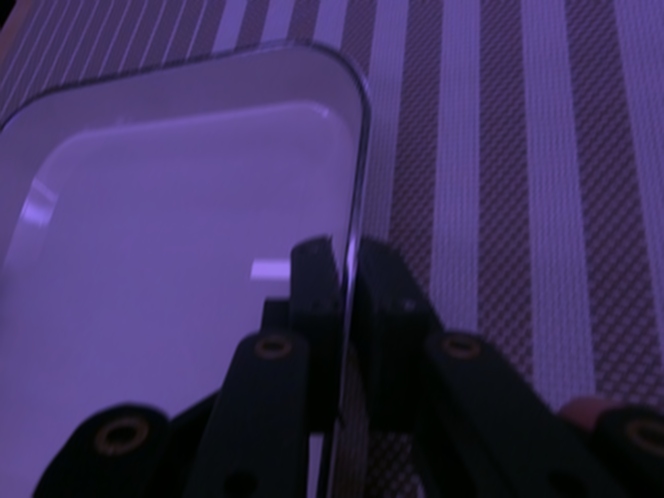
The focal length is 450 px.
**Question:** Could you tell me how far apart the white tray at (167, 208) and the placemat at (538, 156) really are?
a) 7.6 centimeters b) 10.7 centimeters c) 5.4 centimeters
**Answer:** b

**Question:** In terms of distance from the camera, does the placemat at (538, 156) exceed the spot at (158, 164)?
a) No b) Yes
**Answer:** a

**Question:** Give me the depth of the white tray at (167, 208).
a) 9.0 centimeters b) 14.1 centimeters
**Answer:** b

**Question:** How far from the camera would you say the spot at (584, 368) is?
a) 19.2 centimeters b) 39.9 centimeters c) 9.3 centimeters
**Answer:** c

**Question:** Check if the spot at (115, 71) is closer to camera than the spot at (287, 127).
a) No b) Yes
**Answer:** a

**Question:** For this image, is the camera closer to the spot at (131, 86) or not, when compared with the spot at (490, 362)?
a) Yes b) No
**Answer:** b

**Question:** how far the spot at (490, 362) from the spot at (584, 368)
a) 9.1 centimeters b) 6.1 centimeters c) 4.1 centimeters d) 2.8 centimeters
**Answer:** c

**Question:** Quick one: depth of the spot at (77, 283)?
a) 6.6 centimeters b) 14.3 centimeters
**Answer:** b

